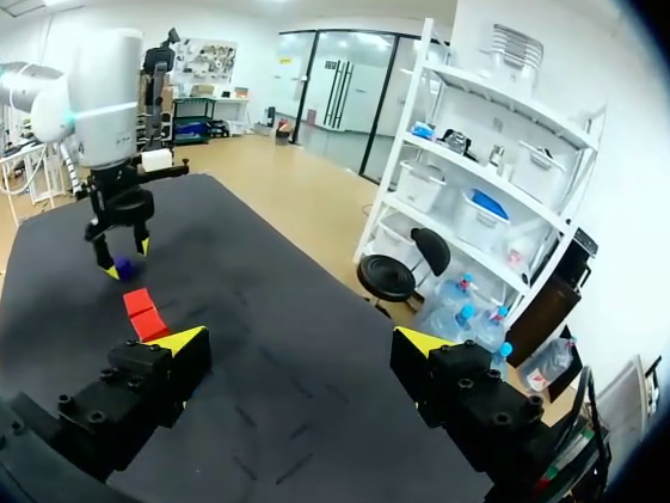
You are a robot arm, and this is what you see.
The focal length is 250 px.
Prompt: Estimate how far pixel (313, 182) lies from pixel (271, 410) in the physical scene.
Response: My estimate is 2.82 meters.

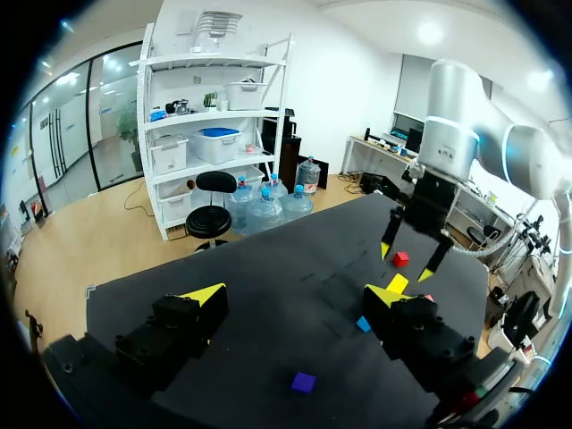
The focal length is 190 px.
Prompt: Estimate how far pixel (170, 267) lies from pixel (313, 105) in the physical scene.
Response: My estimate is 2.24 meters.

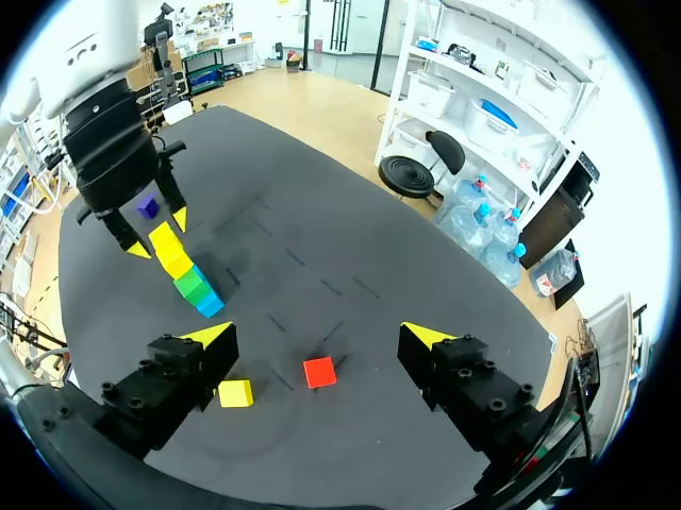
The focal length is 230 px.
Prompt: Estimate how far pixel (319, 385) lies from pixel (187, 264) in the physical scene.
Response: My estimate is 0.19 meters.

